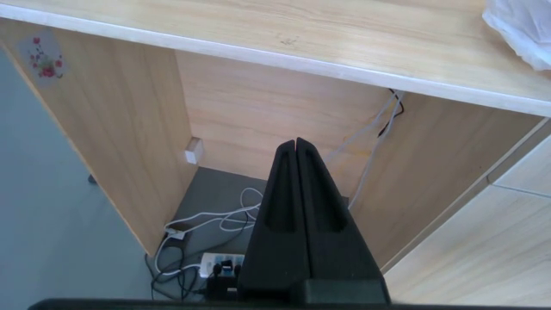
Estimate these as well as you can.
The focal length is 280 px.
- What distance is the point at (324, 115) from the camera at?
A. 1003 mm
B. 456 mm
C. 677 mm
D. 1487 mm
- A
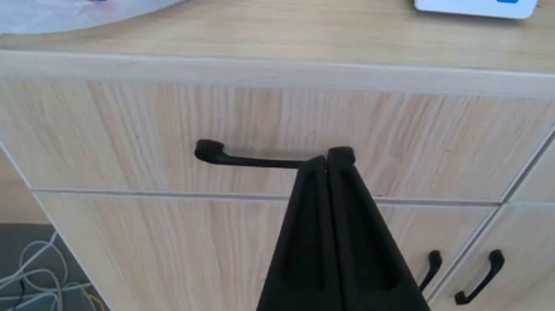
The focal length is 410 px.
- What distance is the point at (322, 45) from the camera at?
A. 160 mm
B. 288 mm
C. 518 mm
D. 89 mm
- B
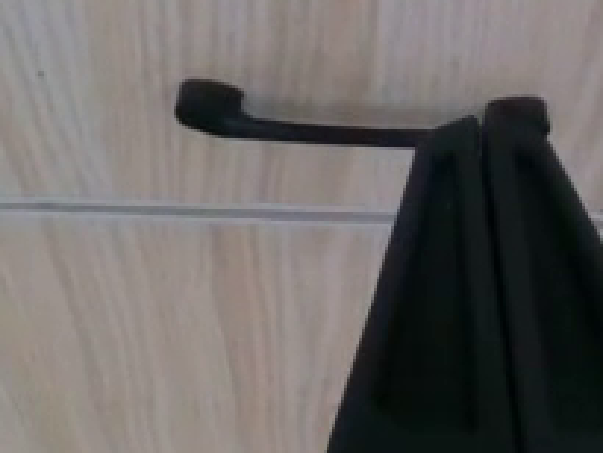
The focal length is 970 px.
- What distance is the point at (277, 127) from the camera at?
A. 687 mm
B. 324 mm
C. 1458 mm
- B
